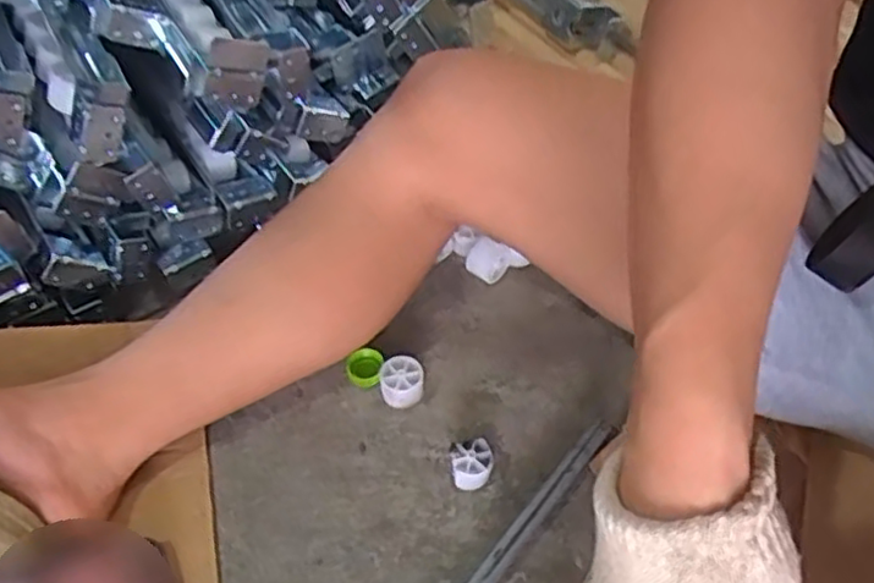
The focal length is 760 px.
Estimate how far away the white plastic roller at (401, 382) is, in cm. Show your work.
Opposite edges: (400, 355), (400, 410)
True size: about 4.4 cm
Size in the image = 410 - 355 = 55 px
Depth = focal length * true size / size in the image = 760 * 4.4 / 55 = 60.8 cm
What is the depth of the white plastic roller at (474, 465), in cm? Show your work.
Opposite edges: (473, 438), (473, 492)
True size: about 4.0 cm
Size in the image = 492 - 438 = 54 px
Depth = focal length * true size / size in the image = 760 * 4.0 / 54 = 56.3 cm
